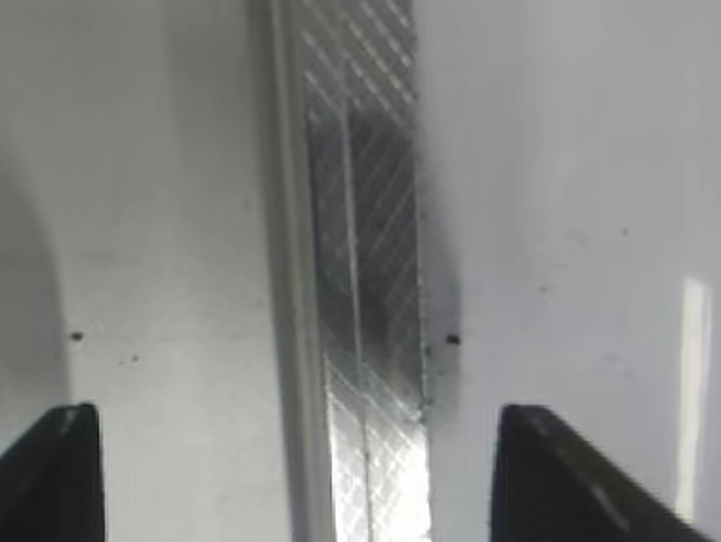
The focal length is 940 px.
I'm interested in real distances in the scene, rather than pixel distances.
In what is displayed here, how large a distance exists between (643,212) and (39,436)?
0.090 metres

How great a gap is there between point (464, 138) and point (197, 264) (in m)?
0.041

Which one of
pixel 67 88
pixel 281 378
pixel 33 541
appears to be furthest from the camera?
pixel 281 378

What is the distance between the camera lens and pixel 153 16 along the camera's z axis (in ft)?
0.386

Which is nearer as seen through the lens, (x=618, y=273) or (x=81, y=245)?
(x=81, y=245)

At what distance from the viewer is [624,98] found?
0.136m

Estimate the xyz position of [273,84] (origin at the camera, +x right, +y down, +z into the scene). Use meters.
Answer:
(-0.011, -0.025, 0.123)

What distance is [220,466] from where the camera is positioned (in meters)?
0.140

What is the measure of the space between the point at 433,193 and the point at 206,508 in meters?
0.058

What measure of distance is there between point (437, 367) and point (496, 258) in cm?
1.8

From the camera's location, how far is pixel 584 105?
0.440ft

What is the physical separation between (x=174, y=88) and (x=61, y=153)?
1.7 centimetres

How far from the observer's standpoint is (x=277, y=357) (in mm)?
137

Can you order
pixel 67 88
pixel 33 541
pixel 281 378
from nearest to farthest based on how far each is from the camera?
pixel 33 541 < pixel 67 88 < pixel 281 378

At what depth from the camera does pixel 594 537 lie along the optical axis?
93mm

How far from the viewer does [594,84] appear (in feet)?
0.438

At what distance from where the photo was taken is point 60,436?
109 mm

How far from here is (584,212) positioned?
13.9 cm

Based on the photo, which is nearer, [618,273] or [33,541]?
[33,541]

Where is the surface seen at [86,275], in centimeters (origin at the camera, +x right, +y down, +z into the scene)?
(-3.7, 0.1, 12.5)

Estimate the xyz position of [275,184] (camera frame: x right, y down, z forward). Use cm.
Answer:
(-1.2, -1.2, 12.8)

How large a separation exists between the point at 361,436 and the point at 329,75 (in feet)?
0.169
